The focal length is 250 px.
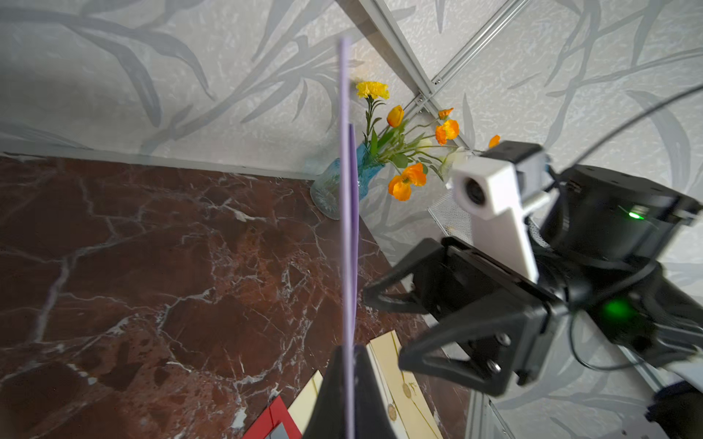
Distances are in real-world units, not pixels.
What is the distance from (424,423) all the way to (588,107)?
77.5 centimetres

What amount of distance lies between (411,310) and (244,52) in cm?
42.3

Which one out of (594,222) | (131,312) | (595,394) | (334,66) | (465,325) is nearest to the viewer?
(465,325)

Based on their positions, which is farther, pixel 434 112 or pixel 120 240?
pixel 434 112

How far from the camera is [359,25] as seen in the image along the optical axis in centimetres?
46.5

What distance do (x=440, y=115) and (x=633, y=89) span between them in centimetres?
50.6

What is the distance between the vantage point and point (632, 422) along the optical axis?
59.0cm

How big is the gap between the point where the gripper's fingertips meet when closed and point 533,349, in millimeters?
135

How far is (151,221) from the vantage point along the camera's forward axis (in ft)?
1.14

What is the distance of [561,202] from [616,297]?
87mm

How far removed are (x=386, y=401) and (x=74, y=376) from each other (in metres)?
0.44

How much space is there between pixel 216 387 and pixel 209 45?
0.43 meters

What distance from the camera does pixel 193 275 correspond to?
0.34 meters

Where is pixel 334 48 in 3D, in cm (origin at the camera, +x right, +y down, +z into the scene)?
(-3.0, -30.7, 47.6)

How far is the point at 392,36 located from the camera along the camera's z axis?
1.558 ft

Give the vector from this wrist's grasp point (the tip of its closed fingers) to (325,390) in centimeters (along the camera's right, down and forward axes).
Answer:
(-0.7, -0.4, -2.5)

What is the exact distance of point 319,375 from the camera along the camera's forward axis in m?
0.39

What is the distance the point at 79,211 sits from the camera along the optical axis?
29.4 cm

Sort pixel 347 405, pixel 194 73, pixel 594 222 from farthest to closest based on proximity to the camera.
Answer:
1. pixel 194 73
2. pixel 594 222
3. pixel 347 405

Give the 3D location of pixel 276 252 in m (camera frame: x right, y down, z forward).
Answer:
(-0.142, 0.063, 0.478)

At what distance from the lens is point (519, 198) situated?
0.15 m

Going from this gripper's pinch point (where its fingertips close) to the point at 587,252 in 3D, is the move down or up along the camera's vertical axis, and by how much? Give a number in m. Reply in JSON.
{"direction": "up", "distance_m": 0.026}

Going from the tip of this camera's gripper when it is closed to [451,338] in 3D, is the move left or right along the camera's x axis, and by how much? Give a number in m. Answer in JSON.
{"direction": "right", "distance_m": 0.060}

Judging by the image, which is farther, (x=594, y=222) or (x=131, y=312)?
(x=131, y=312)

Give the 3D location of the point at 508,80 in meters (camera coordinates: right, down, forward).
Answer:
(0.434, -0.353, 0.672)

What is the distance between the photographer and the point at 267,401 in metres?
0.32
